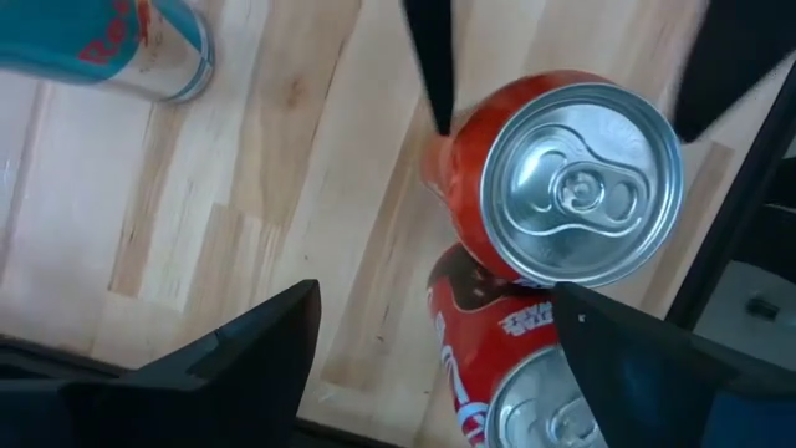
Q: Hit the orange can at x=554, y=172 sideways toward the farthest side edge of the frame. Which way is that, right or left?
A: Left
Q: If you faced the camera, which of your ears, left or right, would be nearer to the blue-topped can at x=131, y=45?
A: Right
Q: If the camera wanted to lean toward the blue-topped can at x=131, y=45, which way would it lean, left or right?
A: Left
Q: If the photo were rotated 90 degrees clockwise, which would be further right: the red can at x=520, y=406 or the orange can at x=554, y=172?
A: The orange can
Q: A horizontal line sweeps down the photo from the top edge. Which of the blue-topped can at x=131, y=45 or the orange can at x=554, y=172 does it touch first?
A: The blue-topped can
